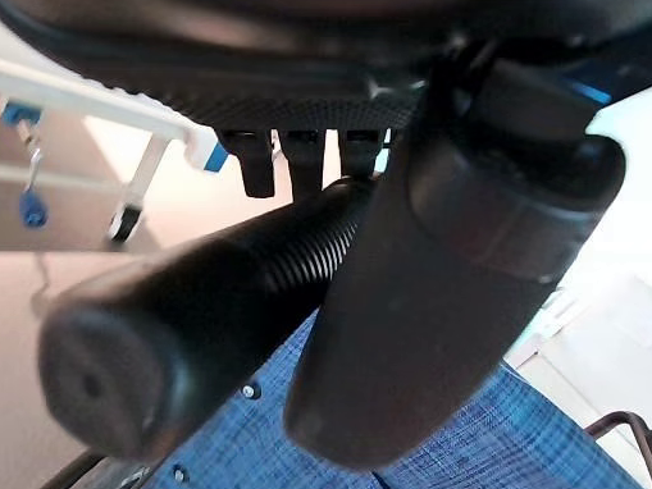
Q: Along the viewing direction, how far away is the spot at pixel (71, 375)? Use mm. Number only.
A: 52
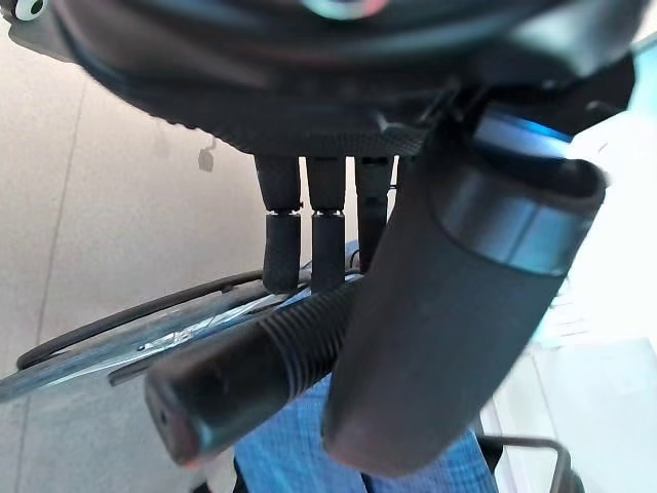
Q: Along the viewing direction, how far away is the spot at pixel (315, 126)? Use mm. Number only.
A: 62
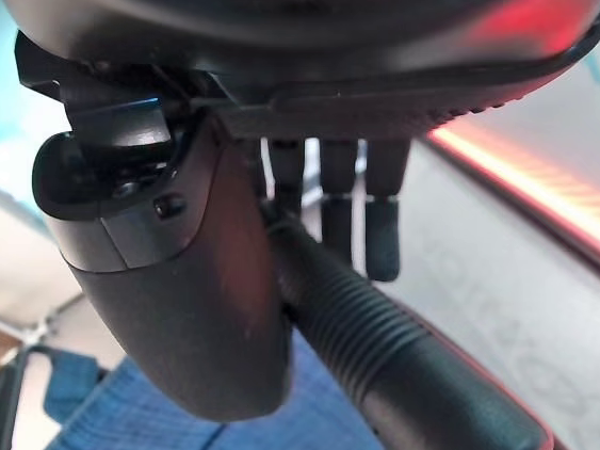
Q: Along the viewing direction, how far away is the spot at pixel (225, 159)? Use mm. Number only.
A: 67
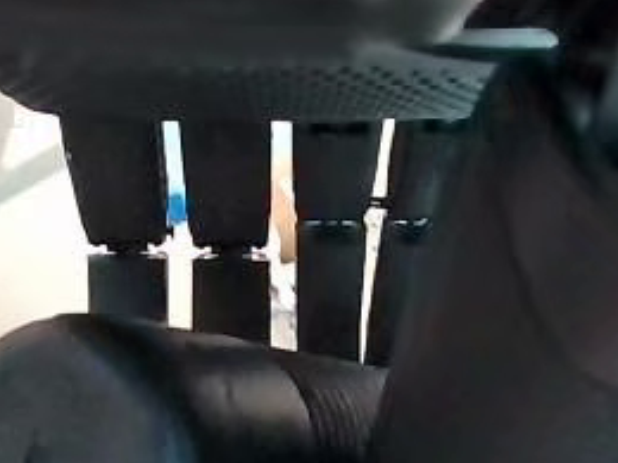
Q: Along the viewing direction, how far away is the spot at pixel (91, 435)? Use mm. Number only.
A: 61
